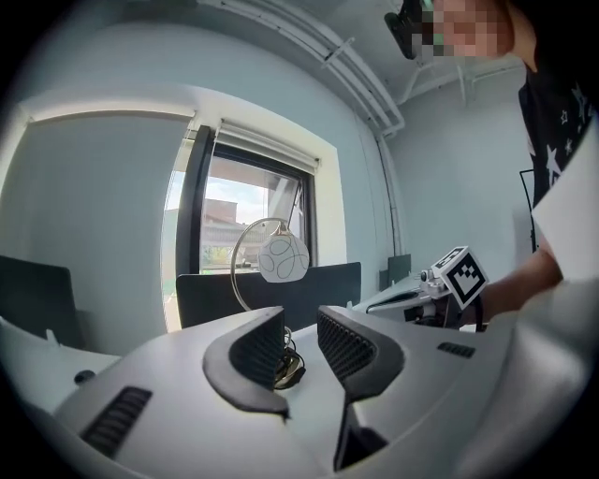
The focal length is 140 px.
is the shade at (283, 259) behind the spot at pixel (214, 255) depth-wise Nope.
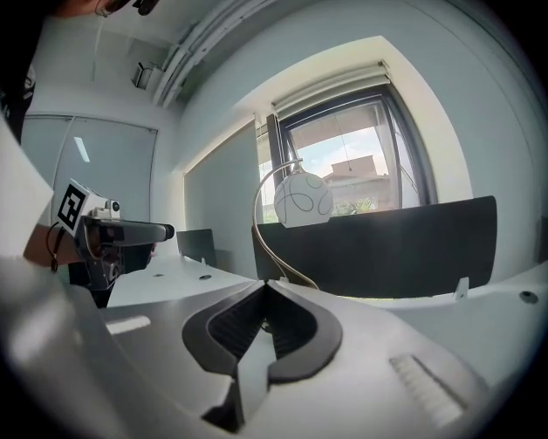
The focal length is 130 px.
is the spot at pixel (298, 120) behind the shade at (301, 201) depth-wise Yep.
